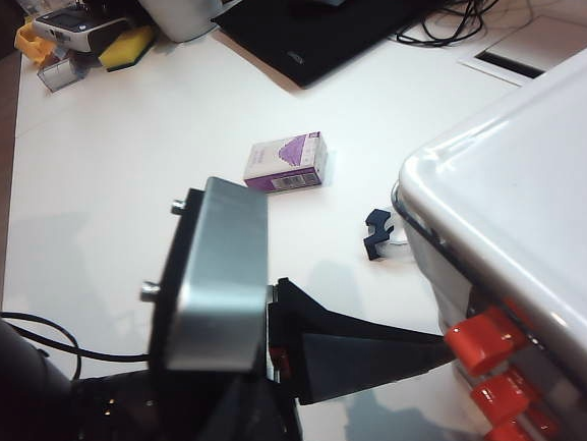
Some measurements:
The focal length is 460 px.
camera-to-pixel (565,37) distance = 46 centimetres
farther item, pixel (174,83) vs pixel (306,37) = pixel (174,83)
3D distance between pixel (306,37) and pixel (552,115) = 50 centimetres
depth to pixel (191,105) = 67 centimetres
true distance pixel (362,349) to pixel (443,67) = 40 centimetres
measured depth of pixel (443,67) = 50 centimetres
